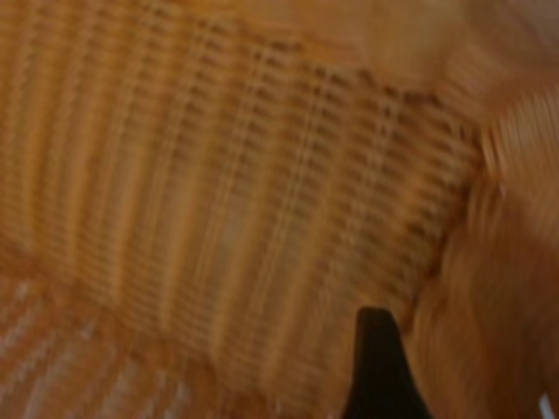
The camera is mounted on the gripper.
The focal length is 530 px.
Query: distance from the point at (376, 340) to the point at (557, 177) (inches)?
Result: 3.3
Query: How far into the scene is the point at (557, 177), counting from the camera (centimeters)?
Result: 15.2
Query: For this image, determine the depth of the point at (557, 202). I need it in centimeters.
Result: 15.2
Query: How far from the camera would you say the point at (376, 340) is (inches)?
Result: 4.2
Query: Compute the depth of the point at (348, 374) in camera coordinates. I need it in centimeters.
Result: 19.1
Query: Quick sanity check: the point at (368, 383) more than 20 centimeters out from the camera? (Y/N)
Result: N
